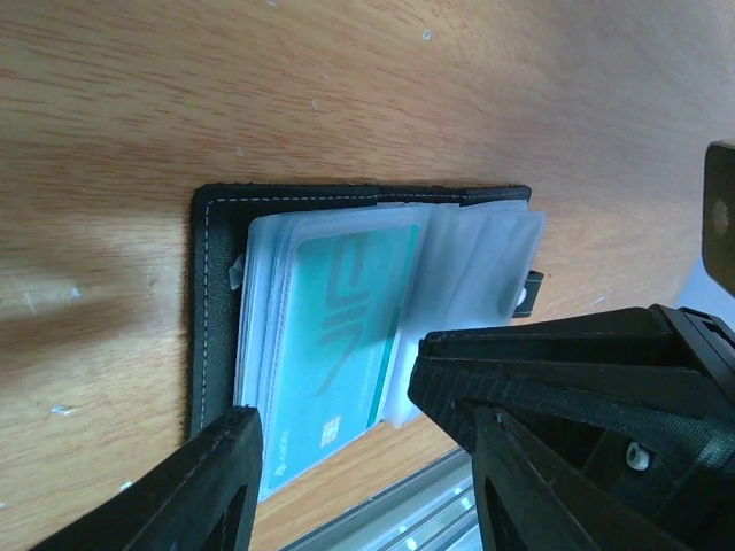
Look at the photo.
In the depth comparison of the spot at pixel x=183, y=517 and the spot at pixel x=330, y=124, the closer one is the spot at pixel x=183, y=517.
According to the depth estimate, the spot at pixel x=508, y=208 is 0.183 m from the camera.
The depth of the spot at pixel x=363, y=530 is 0.237 m.
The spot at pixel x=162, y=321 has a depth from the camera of 0.110 m.
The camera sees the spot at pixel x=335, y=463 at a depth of 0.191 m.
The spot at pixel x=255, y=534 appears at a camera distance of 0.171 m.
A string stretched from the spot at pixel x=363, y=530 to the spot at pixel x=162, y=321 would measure 0.184 m.
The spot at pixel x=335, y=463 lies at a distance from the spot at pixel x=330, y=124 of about 0.140 m.
